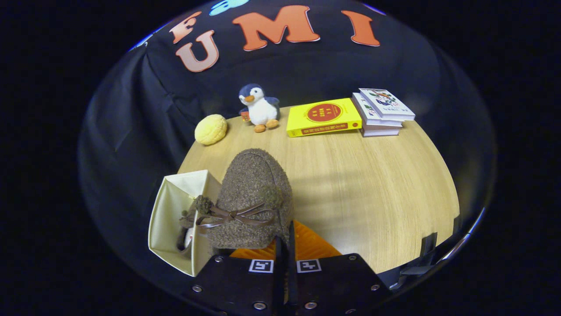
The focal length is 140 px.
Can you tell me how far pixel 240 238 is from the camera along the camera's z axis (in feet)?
0.32

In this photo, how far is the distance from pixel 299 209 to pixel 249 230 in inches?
10.37

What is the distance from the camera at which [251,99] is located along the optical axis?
1.624ft

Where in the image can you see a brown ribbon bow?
[232, 215]

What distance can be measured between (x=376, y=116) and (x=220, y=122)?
64.6 cm

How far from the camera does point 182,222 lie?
296 millimetres

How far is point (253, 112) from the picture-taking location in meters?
0.55

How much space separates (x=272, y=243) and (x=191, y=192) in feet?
1.27

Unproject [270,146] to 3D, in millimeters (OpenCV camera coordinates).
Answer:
(-53, -74, 525)

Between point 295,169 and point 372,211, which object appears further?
point 295,169

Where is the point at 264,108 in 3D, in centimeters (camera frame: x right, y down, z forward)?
(-8.1, -25.8, 53.9)

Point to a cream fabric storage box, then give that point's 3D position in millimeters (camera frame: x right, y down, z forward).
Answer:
[171,215], at (-325, 168, 288)

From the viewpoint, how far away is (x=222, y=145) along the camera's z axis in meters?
0.60

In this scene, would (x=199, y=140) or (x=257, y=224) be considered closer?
(x=257, y=224)

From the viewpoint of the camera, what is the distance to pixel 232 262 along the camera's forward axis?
62 mm

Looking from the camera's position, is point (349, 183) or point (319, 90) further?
point (319, 90)

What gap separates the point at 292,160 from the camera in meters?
0.46

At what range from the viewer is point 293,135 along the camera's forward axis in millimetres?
515

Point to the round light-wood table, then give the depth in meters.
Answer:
[372, 188], 0.330 meters

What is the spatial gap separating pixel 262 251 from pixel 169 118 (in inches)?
44.88
